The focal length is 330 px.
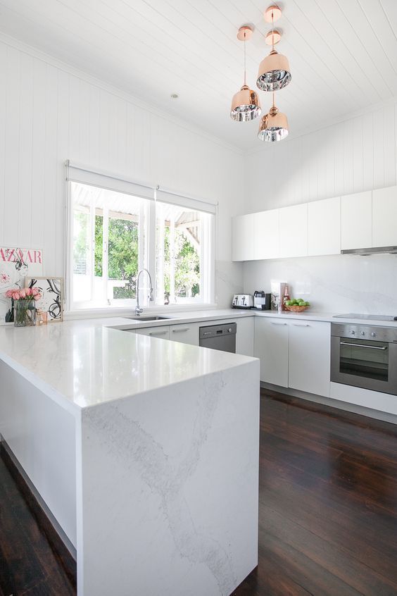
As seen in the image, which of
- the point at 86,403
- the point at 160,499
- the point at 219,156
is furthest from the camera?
the point at 219,156

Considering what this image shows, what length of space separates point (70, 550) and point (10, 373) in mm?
1079

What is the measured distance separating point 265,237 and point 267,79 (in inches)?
83.2

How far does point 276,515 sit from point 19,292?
2134 mm

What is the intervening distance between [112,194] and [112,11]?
53.8 inches

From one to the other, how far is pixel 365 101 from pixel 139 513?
12.8ft

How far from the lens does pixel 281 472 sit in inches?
81.6

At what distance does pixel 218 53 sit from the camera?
2.61 metres

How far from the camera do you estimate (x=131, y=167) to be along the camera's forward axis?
3.25 metres

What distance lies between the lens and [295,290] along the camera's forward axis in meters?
4.00

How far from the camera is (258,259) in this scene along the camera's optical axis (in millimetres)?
4113

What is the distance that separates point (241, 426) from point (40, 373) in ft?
2.45

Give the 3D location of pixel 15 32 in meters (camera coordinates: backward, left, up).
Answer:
(-2.40, 1.31, 1.91)

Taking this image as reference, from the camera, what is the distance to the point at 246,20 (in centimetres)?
228

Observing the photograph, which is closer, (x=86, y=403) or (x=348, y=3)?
(x=86, y=403)

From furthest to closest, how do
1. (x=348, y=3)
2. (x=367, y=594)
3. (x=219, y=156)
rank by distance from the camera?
1. (x=219, y=156)
2. (x=348, y=3)
3. (x=367, y=594)

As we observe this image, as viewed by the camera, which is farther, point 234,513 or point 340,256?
point 340,256

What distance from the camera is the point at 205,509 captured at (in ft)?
3.78

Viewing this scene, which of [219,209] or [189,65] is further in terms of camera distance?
[219,209]

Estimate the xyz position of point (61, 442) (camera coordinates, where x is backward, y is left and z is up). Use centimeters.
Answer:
(-149, 61, -64)

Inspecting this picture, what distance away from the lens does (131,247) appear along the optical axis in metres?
3.38

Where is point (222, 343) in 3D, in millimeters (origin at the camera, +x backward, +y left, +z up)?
(-3340, -235, -453)

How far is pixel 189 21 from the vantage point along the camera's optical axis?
2.30 meters
